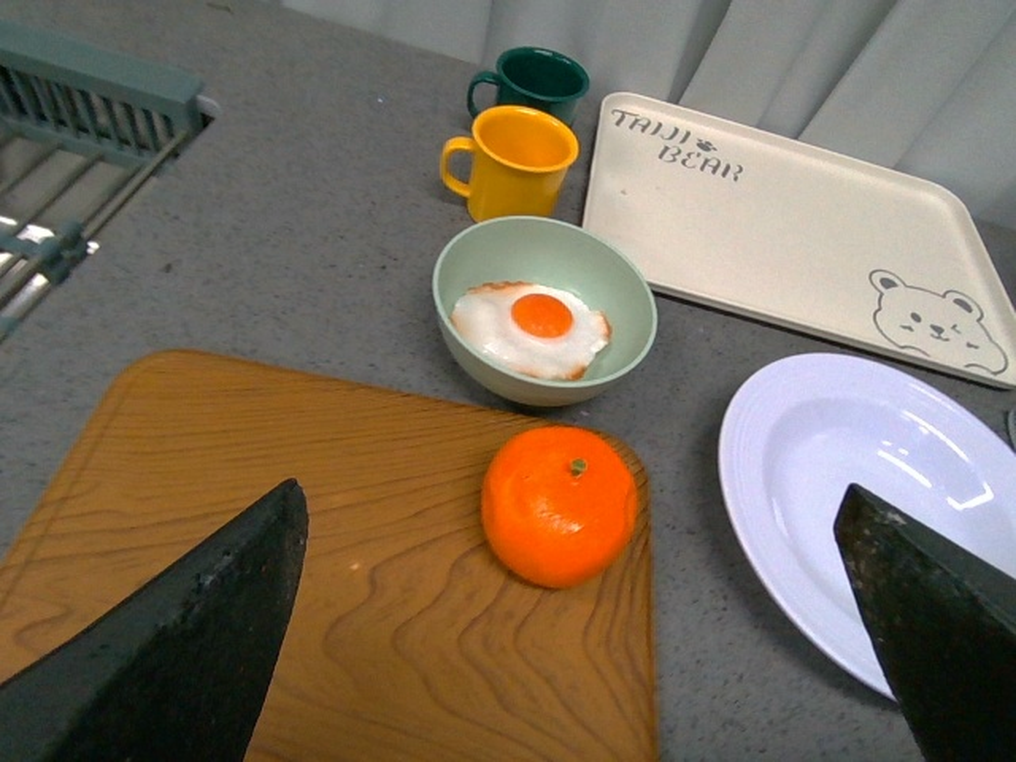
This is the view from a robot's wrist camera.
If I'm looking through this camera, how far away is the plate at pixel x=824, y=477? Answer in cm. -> 39.3 cm
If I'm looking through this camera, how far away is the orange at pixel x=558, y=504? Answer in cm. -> 27.7 cm
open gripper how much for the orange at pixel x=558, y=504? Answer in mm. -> 73 mm
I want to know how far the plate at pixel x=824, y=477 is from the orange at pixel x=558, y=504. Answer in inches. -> 8.3 in
